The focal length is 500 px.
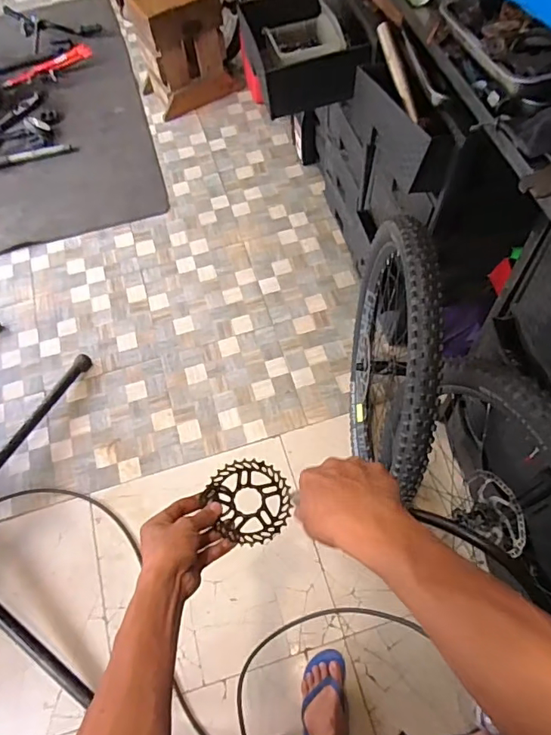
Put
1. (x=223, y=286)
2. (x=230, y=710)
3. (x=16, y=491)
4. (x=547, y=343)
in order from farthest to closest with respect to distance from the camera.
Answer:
(x=223, y=286) > (x=16, y=491) > (x=230, y=710) > (x=547, y=343)

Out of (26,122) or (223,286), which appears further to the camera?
(26,122)

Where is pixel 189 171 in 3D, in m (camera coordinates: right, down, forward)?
(-0.342, -0.778, 2.082)

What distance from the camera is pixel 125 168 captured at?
2.112m

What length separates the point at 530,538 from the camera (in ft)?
3.661

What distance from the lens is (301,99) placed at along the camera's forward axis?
128.6cm

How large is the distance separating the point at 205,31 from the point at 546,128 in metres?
1.675

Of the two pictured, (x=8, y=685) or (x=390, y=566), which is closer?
(x=390, y=566)

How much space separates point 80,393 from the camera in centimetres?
164.0

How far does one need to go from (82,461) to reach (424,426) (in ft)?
3.566

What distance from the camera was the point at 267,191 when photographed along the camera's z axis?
2.028 metres

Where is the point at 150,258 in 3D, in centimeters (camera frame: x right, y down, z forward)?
(-45.9, -39.4, 188.8)

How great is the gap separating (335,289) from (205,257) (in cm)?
49.9

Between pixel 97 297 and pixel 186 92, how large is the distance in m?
0.999

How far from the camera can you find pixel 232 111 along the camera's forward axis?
89.14 inches

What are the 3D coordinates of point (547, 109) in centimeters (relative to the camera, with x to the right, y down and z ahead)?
(43.1, -40.6, 80.5)

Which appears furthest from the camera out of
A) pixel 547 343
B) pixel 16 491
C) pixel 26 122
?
pixel 26 122

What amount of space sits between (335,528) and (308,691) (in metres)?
0.984

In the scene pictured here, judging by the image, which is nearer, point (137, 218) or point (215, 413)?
point (215, 413)

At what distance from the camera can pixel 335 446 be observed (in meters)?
1.476

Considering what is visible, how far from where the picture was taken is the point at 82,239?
1.948m

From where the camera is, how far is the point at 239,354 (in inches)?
65.82

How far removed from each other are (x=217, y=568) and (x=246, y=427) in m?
0.429
